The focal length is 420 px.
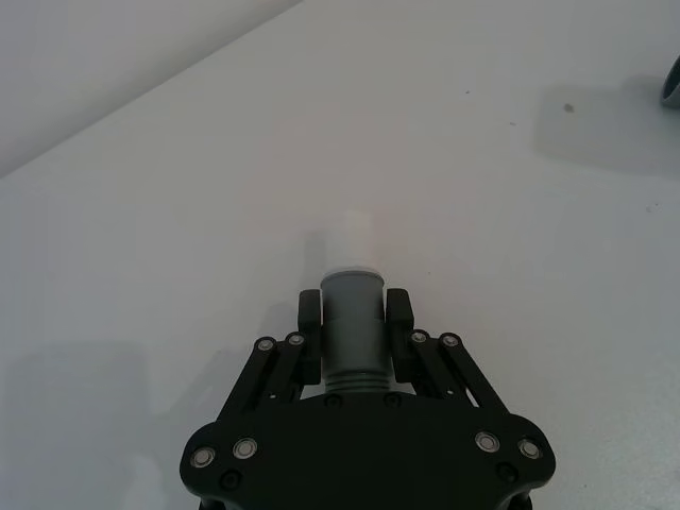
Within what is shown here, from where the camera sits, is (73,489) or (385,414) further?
(73,489)

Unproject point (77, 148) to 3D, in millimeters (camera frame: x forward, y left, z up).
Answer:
(258, 163, 68)

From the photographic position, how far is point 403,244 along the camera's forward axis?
185 mm

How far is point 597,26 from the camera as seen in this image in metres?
0.25

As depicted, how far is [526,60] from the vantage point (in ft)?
0.78

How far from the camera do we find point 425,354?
5.62 inches

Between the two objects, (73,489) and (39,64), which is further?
(39,64)

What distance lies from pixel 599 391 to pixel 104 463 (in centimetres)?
19.4

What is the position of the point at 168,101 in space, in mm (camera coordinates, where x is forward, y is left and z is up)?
(265, 109, 99)

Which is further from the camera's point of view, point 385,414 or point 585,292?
point 585,292

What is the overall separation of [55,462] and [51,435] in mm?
12

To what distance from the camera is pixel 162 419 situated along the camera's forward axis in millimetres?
168

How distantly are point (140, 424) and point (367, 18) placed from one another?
0.27 meters

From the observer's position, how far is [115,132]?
0.853 feet

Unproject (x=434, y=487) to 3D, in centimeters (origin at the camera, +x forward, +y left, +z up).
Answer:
(9.4, -2.1, -5.2)

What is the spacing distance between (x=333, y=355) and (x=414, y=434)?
2.10 inches

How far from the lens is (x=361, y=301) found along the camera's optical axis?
0.535 feet

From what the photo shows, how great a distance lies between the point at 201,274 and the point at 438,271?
4.38 inches

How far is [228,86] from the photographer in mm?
261

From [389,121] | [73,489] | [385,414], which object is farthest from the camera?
[389,121]

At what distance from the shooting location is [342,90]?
23.9 cm

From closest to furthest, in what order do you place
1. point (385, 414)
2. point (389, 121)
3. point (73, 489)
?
point (385, 414) < point (73, 489) < point (389, 121)

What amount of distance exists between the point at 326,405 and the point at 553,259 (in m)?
0.12
